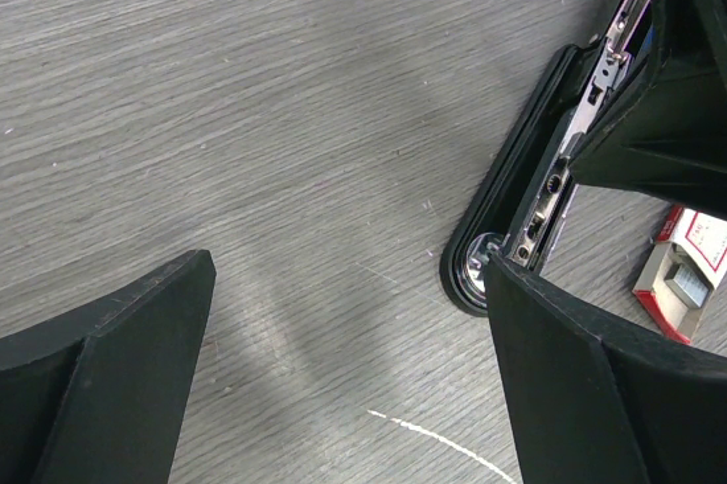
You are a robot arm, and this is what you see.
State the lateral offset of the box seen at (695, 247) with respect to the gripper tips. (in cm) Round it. It comes to 18 cm right.
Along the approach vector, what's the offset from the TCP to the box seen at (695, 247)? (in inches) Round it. I'd say 3 in.
